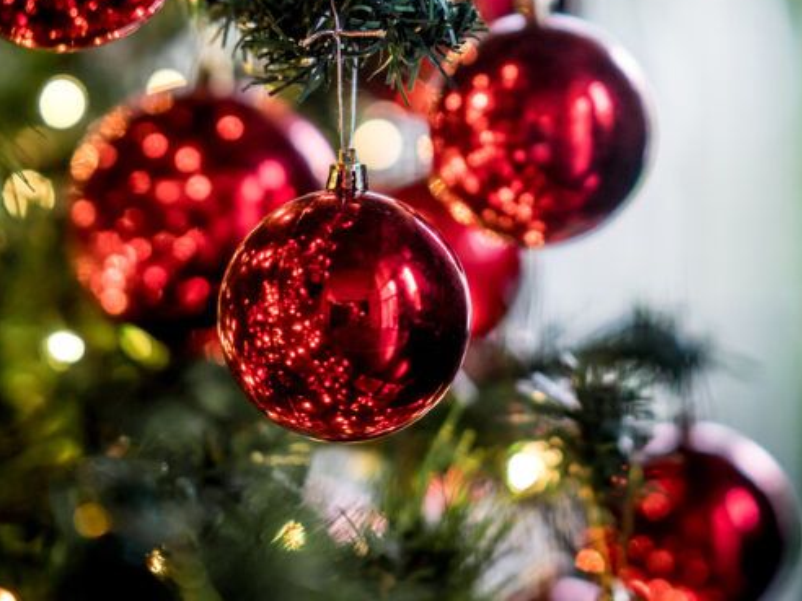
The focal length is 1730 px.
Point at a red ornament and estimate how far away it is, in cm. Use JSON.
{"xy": [181, 199], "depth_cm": 57.5}
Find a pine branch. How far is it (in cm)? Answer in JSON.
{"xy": [317, 7], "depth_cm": 44.5}
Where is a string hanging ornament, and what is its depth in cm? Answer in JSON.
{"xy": [343, 298], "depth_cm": 42.4}
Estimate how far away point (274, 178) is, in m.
0.576
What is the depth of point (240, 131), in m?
0.581
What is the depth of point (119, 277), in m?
0.578
